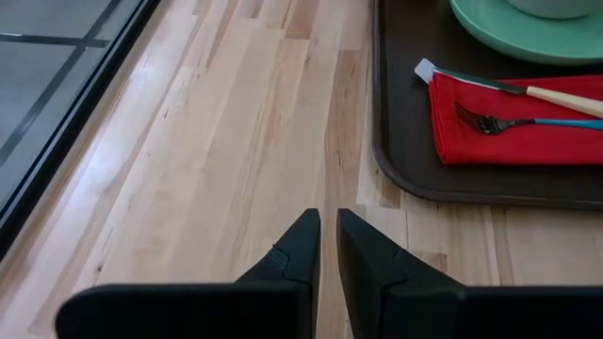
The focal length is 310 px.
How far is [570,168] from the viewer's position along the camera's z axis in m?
0.305

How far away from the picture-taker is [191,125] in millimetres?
380

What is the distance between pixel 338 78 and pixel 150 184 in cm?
26.3

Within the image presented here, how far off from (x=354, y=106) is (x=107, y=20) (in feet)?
7.498

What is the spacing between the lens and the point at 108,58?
440 mm

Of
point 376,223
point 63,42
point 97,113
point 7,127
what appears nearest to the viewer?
point 376,223

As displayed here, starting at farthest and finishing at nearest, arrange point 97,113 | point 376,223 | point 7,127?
point 7,127
point 97,113
point 376,223

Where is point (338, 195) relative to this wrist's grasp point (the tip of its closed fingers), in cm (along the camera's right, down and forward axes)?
(2.6, 0.5, 20.8)

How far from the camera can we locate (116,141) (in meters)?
0.378

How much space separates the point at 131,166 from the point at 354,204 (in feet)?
0.865

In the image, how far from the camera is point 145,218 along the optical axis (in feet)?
1.066

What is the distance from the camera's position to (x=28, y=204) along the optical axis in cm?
34.3

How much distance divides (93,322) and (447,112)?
0.356 meters

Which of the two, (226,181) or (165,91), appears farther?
(165,91)

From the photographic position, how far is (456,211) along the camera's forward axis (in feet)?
0.975

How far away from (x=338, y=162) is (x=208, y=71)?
232 mm

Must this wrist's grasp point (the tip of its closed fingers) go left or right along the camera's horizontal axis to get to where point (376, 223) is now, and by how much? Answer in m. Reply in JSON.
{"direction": "right", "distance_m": 0.061}

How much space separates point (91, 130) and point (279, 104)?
9.67 inches

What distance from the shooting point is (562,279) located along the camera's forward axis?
260 mm

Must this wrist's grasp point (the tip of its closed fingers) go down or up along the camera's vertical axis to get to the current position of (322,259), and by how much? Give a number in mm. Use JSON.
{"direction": "down", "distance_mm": 63}

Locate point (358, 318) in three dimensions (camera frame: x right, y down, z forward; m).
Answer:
(0.015, 0.040, 0.082)

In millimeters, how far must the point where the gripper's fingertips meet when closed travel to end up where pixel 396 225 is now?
206

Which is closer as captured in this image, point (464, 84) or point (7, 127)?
point (464, 84)

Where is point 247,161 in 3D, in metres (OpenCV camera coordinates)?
(-0.064, -0.012, 0.348)

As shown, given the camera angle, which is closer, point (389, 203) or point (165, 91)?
point (389, 203)

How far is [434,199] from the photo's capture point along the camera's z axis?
11.40 inches

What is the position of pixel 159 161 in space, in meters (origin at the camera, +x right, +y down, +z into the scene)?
(-0.170, -0.013, 0.359)
